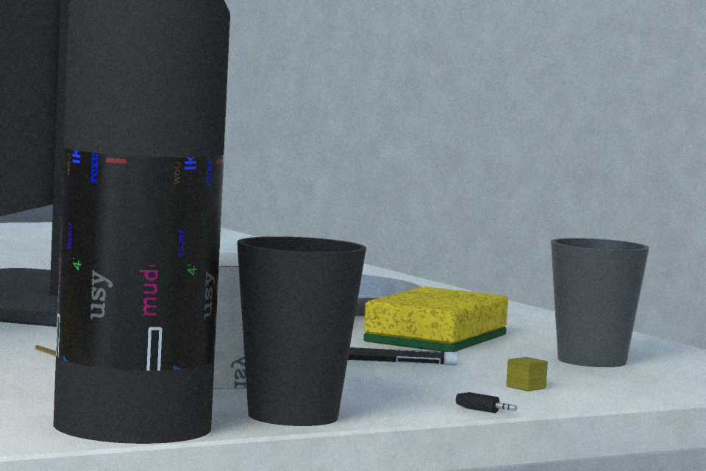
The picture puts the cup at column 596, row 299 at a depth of 4.6 feet.
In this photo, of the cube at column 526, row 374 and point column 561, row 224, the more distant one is point column 561, row 224.
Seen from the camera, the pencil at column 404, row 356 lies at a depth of 4.5 feet.
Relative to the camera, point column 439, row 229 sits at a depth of 16.3 feet.
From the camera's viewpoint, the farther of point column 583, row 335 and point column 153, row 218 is point column 583, row 335.
